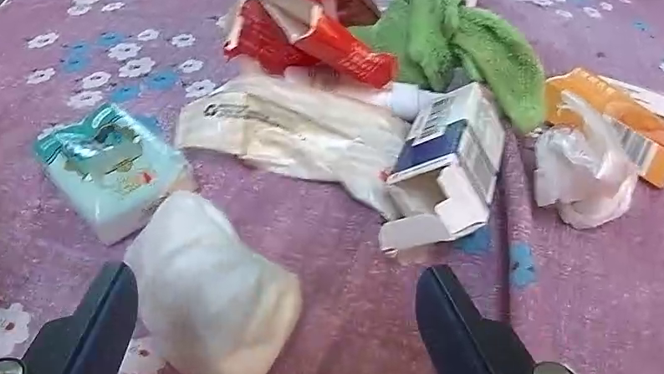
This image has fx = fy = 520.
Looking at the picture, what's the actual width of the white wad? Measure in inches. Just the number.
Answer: 2.5
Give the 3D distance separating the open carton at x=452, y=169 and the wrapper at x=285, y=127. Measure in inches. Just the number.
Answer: 3.5
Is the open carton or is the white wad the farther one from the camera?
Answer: open carton
